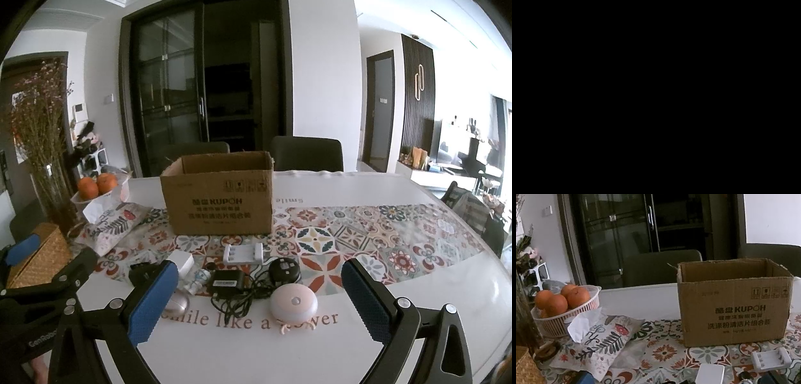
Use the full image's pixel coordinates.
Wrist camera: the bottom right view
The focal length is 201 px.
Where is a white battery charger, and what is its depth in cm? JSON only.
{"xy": [771, 360], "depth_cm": 35.0}
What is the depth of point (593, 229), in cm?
159.2
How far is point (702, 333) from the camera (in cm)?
40.2
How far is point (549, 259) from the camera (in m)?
1.622
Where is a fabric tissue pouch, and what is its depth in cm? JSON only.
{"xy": [598, 341], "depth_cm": 38.4}
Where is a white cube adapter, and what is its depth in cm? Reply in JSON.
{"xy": [710, 380], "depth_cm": 31.5}
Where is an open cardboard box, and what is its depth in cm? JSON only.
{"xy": [734, 305], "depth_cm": 36.5}
